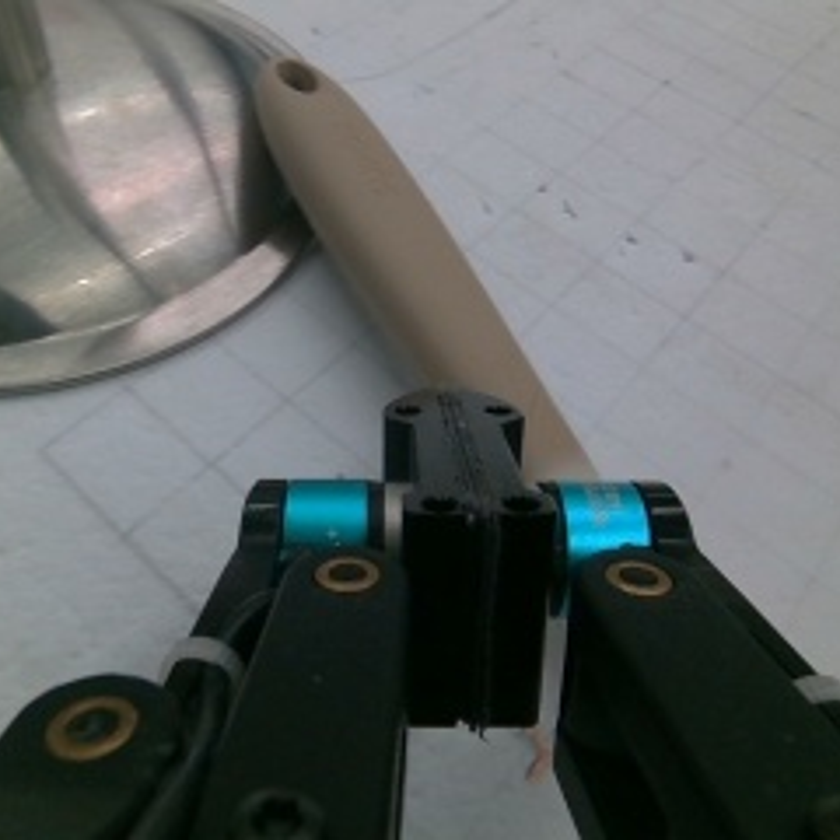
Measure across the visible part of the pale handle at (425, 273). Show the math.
Actual size ≈ 2.0 cm
Endpoints: (372, 310), (459, 251)
Size in pixels = √((459 − 372)² + (310 − 251)²) = 105 px
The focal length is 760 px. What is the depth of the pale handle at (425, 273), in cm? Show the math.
Distance from the camera = focal length × actual size ÷ size in pixels = 760 × 2.0 ÷ 105 = 14.5 cm
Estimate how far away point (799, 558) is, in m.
0.140
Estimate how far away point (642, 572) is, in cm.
6.9
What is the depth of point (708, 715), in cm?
5.2
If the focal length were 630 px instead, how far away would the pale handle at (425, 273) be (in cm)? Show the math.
Distance from the camera = focal length × actual size ÷ size in pixels = 630 × 2.0 ÷ 105 = 12.0 cm
